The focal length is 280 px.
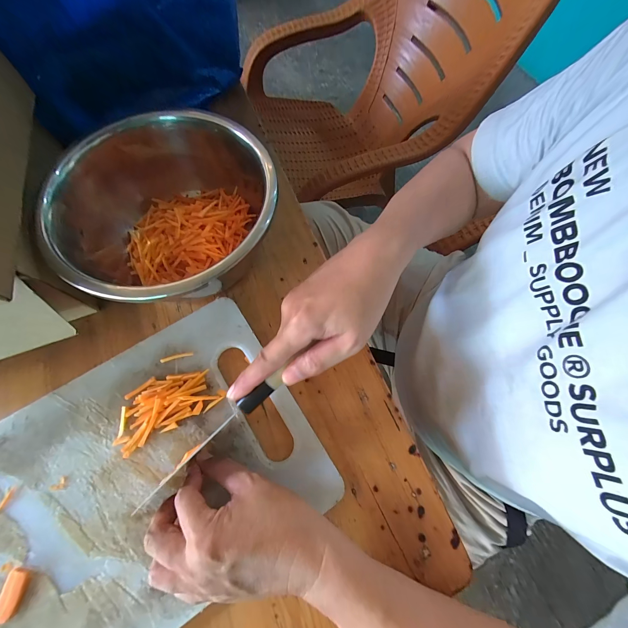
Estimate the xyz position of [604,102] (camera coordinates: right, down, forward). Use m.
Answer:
(0.202, -0.147, 0.192)

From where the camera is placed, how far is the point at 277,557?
197 millimetres

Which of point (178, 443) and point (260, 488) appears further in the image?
point (178, 443)

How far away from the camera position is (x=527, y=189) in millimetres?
246

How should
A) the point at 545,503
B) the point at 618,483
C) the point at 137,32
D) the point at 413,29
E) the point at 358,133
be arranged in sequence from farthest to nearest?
1. the point at 358,133
2. the point at 413,29
3. the point at 137,32
4. the point at 545,503
5. the point at 618,483

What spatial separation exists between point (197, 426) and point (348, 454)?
0.522 ft

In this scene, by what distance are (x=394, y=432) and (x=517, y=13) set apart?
31.47 inches

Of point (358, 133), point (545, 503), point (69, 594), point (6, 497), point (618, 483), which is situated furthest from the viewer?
point (358, 133)

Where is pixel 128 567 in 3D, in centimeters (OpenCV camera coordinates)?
(-16.5, 22.5, 24.5)

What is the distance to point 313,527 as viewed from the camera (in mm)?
209

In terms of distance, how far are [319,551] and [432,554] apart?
13.3 cm

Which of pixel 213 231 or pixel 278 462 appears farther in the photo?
pixel 213 231

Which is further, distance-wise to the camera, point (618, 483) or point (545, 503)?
point (545, 503)

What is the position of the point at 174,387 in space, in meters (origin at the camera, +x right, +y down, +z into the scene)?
(-0.148, 0.078, 0.292)

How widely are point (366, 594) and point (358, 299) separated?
20.9 centimetres

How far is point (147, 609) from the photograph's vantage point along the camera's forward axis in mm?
235

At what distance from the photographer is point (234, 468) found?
0.816 feet

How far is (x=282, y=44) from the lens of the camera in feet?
2.566

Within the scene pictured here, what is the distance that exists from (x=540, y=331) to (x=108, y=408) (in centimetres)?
41.6

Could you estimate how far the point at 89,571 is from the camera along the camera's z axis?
24.4 cm

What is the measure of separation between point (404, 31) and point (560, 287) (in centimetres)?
91.8

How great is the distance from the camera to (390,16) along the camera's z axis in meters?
0.733

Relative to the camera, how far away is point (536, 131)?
243 mm
